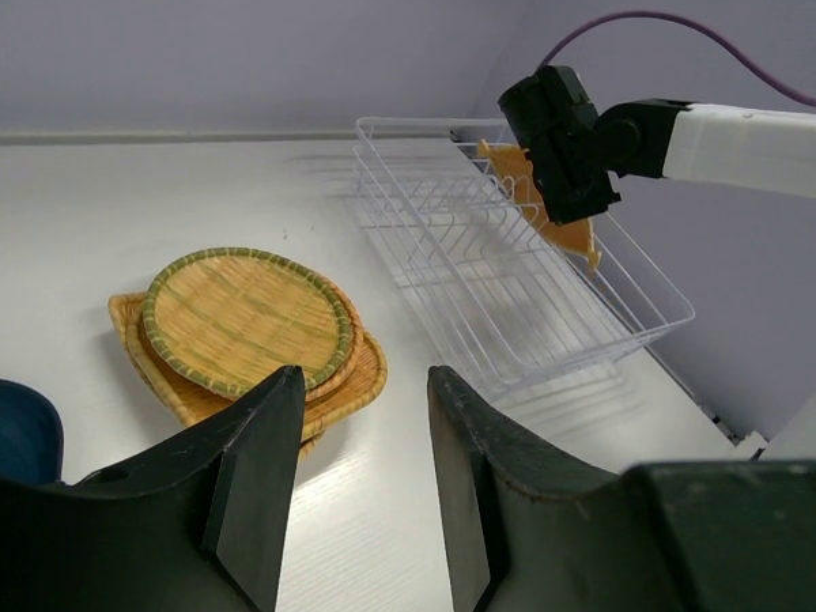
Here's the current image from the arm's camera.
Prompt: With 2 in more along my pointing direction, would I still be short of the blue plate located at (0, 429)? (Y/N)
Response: Y

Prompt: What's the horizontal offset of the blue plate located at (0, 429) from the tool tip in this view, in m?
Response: Looks like 0.270 m to the left.

